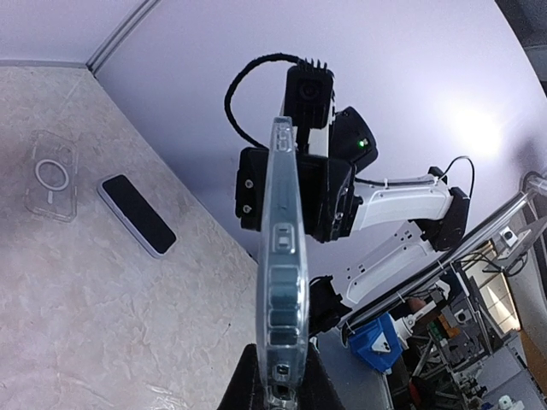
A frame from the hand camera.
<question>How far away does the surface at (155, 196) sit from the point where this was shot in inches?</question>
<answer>I'd estimate 21.2 inches.</answer>
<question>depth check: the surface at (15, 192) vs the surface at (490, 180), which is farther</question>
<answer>Farther: the surface at (490, 180)</answer>
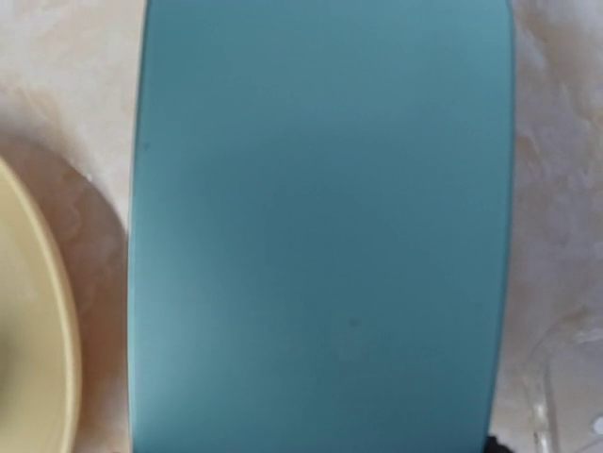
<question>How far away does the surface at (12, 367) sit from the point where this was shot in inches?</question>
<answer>I'd estimate 7.4 inches.</answer>
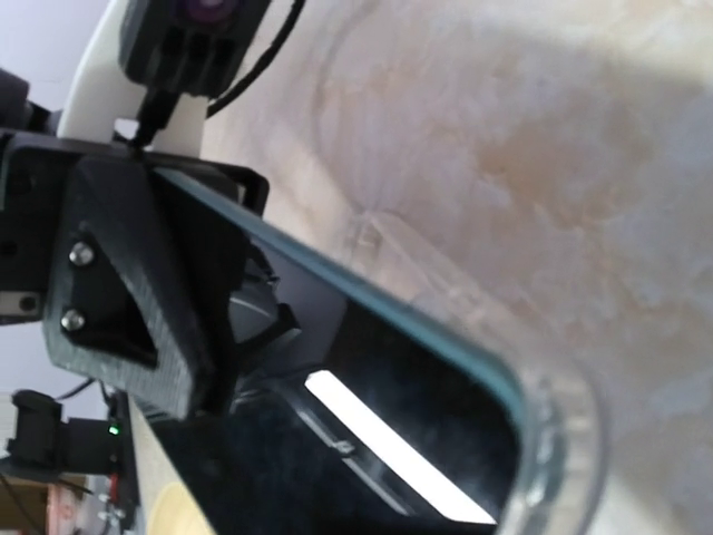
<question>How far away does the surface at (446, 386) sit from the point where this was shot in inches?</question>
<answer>I'd estimate 2.7 inches.</answer>
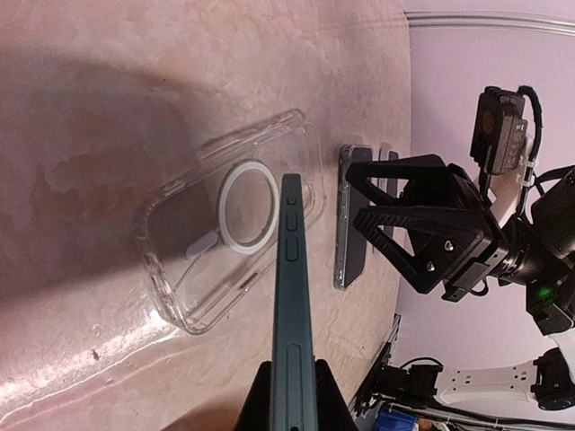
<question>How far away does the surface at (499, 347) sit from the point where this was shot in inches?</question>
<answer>I'd estimate 24.7 inches.</answer>
